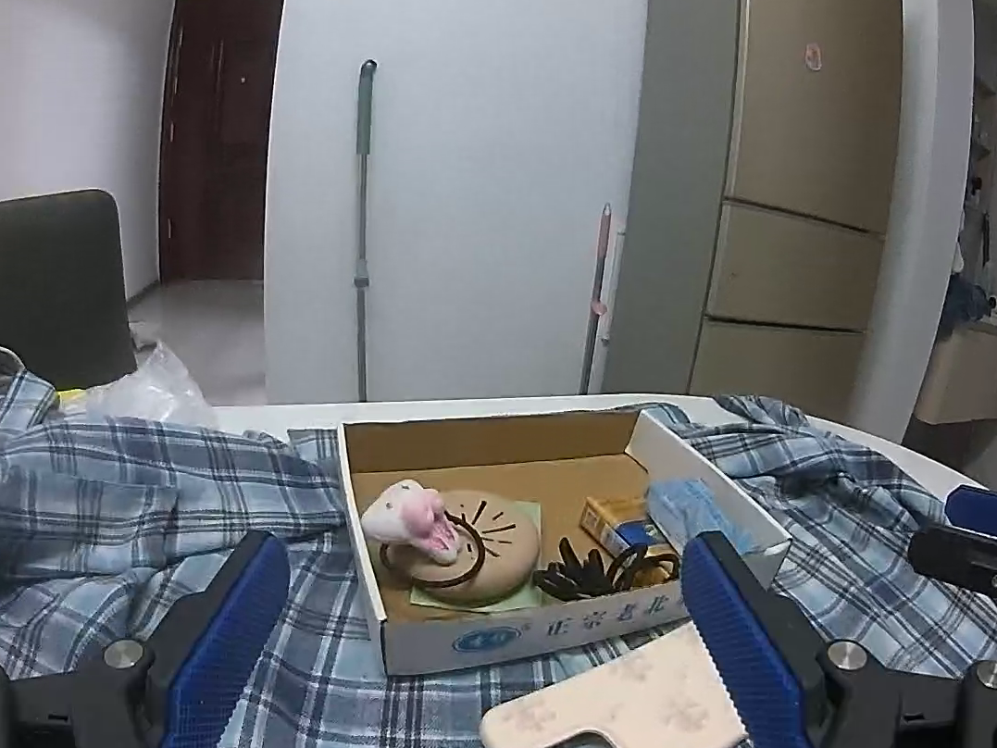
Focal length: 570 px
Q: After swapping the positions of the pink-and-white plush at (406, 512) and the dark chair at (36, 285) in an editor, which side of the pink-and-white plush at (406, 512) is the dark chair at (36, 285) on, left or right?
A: right
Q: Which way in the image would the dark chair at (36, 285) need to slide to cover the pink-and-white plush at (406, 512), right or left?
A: right
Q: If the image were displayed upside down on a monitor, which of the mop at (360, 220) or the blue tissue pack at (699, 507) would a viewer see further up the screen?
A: the blue tissue pack
